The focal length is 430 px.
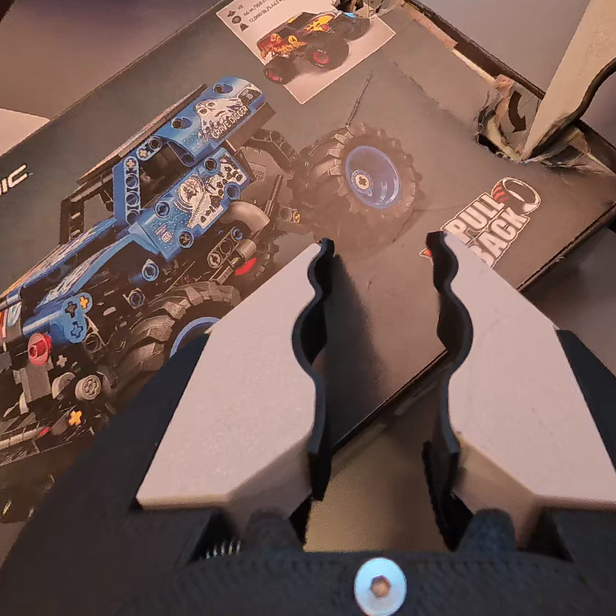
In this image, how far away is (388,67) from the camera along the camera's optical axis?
0.170 meters

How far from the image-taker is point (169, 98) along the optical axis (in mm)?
196

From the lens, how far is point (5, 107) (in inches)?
13.25

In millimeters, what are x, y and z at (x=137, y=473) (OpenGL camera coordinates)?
(-24, -25, -73)

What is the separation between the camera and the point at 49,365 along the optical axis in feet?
0.577

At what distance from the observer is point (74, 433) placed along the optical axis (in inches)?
6.52

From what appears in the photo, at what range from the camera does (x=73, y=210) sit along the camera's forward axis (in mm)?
193

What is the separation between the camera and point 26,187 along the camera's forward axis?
0.668 feet

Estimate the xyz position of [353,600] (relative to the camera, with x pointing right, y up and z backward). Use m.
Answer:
(0.006, -0.033, -0.050)

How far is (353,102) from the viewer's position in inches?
6.70

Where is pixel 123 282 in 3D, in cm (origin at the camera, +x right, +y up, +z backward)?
(-6.6, 1.1, -17.7)

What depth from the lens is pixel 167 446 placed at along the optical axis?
7.6 cm
